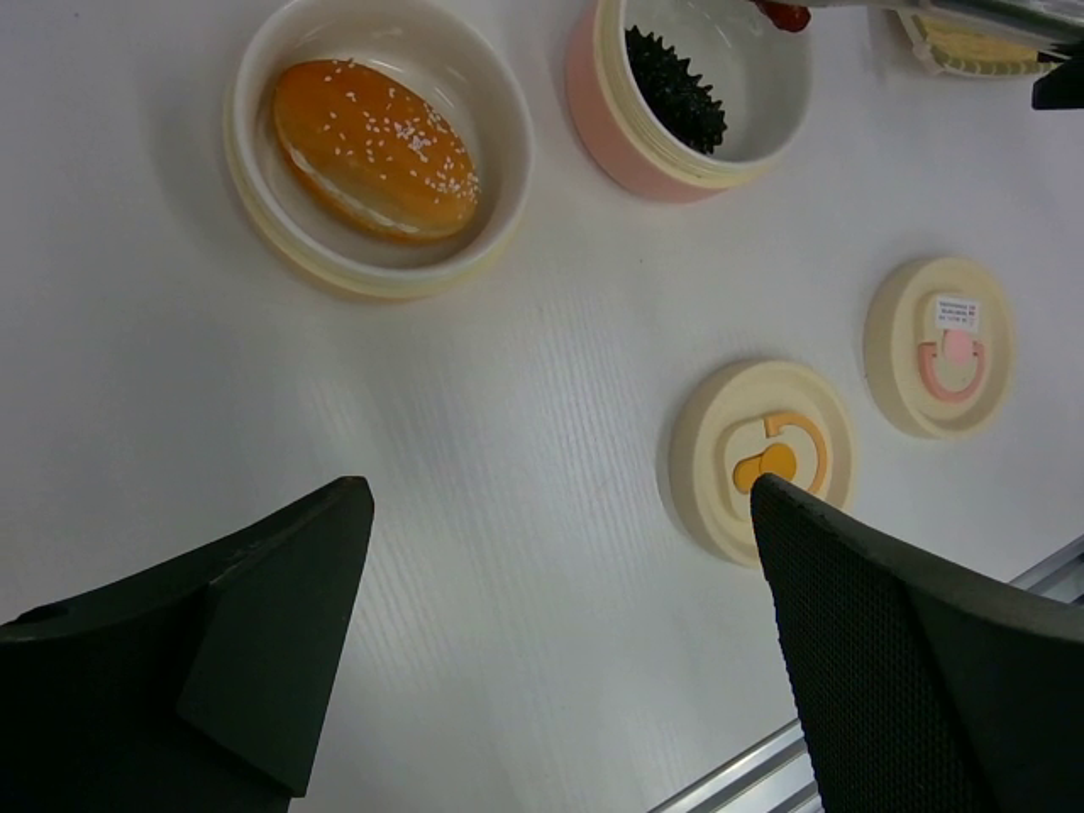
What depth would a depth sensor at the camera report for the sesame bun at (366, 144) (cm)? Approximately 23.2 centimetres.
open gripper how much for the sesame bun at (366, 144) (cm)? Approximately 5.3 centimetres.
